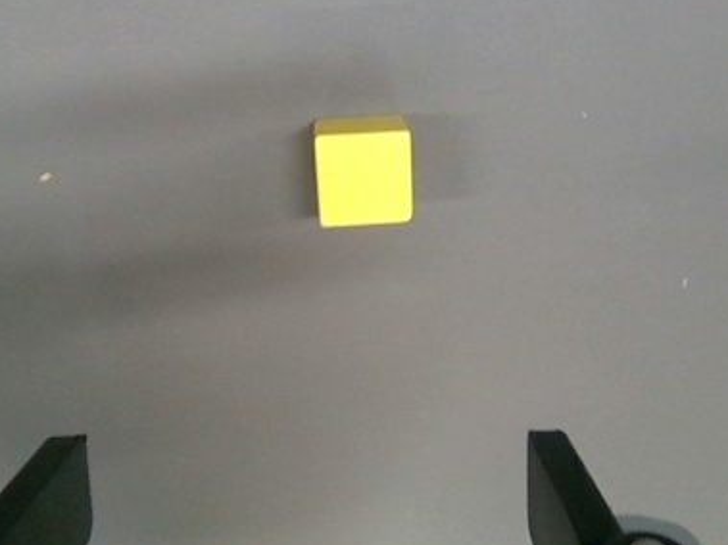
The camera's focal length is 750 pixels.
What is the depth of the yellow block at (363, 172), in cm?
39.8
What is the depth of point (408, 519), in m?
0.51
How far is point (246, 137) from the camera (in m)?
0.43
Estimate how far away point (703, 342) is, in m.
0.48
